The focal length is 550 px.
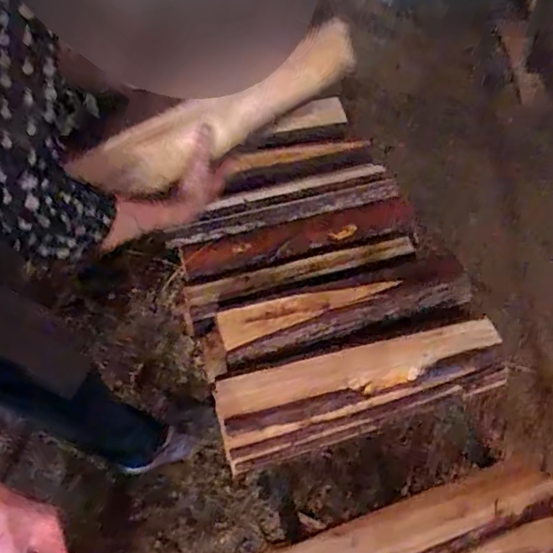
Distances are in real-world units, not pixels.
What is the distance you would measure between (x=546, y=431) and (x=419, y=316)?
17.96 inches

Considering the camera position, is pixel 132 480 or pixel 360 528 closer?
pixel 360 528

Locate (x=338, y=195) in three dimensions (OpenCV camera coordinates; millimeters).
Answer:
(146, -188, 1291)

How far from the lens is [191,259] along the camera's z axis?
49.11 inches

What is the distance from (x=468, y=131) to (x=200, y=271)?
2.301 ft

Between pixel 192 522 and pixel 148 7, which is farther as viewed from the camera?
pixel 148 7

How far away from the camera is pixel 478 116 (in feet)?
3.957

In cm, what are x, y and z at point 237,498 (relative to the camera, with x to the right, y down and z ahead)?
(-8.1, 46.2, 111.9)

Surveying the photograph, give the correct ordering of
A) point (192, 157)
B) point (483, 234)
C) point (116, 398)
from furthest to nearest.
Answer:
1. point (483, 234)
2. point (116, 398)
3. point (192, 157)

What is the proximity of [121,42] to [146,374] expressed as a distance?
847 mm

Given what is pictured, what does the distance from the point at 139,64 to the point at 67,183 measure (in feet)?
3.362

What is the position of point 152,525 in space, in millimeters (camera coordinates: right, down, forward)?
(-250, 505, 1092)

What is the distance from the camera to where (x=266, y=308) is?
1071 millimetres

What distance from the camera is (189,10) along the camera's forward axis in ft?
4.206

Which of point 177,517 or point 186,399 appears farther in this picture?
point 186,399

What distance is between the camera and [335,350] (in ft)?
3.324

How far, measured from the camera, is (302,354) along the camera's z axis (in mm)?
1007

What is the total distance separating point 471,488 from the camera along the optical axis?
0.901 m

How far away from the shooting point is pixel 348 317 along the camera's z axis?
106.4cm

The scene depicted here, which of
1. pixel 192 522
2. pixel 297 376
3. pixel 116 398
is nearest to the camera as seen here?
pixel 297 376

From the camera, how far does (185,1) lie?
1248 millimetres

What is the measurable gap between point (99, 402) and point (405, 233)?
780 mm

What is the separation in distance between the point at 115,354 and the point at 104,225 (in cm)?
75.0
